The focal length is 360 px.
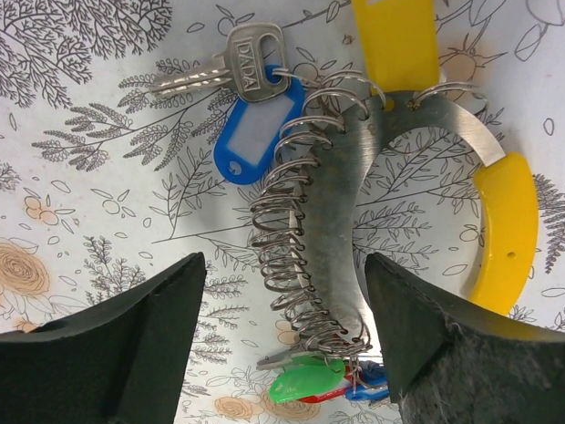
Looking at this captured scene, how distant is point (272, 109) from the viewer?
12.9 cm

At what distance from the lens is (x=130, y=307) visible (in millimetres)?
86

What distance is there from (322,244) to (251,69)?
7.4 centimetres

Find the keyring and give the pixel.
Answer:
(332, 237)

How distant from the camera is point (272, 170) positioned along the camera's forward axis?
137 millimetres

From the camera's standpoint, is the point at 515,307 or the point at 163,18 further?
the point at 515,307

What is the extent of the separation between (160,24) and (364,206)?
0.101 metres

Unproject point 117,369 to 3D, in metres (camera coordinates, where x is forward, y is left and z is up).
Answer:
(0.073, 0.034, -0.032)

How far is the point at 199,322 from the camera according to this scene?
7.90 inches

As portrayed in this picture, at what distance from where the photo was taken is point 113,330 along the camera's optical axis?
7.2 cm

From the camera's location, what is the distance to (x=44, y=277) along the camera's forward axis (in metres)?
0.201

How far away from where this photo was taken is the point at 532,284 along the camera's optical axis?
15.4cm

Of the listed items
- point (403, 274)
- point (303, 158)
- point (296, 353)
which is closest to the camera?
point (403, 274)

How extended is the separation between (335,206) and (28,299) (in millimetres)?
196

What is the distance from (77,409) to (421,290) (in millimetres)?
83

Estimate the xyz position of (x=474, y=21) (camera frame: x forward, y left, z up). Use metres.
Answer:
(0.108, -0.059, 0.058)

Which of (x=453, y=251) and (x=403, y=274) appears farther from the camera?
(x=453, y=251)

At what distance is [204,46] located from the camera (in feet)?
0.405
